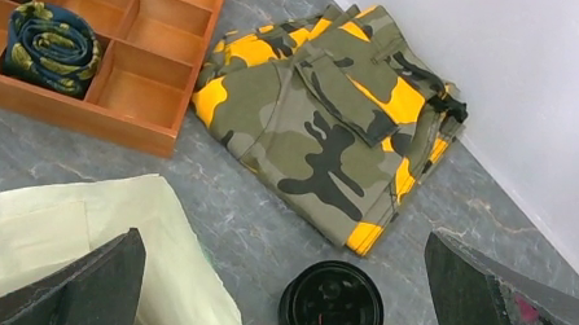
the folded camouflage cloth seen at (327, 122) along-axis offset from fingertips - 32.8 centimeters
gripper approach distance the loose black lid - 12.5 centimeters
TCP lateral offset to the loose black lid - right: 4.0 centimeters
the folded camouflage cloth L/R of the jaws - right
